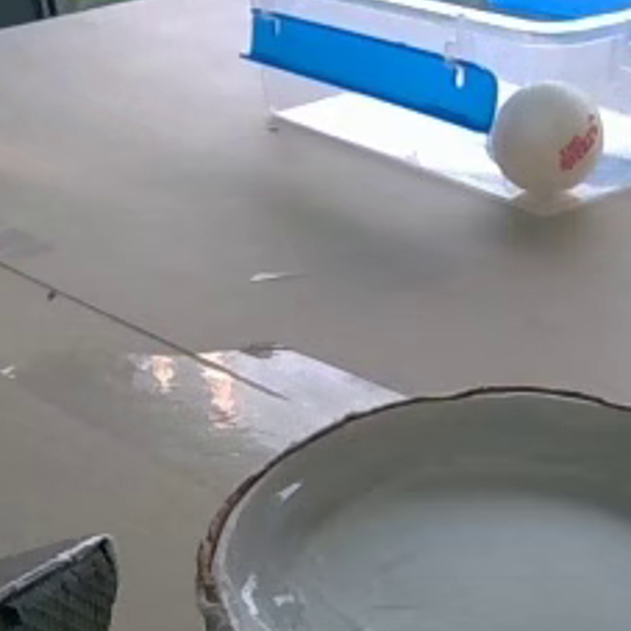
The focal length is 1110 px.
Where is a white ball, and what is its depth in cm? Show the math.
Pixel: (548, 126)
Opposite edges: (508, 177), (589, 97)
Size in the image = √((589 - 508)² + (177 - 97)²) = 114 px
Physical size ≈ 3.8 cm
Distance from the camera = focal length × physical size / size in the image = 1110 × 3.8 / 114 = 37.0 cm
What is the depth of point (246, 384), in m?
0.297
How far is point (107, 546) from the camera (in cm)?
9.9
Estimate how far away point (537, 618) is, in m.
0.086
